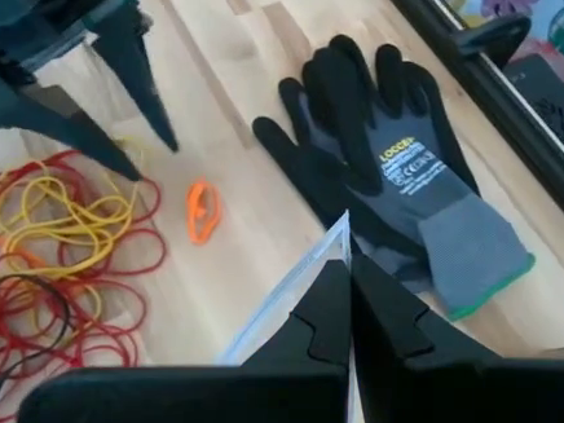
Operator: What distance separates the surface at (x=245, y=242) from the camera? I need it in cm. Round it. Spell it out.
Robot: twenty-nine centimetres
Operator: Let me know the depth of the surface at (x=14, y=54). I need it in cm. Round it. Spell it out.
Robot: twenty-one centimetres
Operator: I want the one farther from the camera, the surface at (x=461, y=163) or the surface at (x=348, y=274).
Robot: the surface at (x=461, y=163)
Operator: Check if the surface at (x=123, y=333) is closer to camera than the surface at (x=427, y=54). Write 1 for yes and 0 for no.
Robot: 1
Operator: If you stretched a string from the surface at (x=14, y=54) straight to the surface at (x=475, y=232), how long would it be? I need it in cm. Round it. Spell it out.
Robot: twenty-nine centimetres
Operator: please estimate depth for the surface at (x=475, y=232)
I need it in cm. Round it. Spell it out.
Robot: twenty-eight centimetres
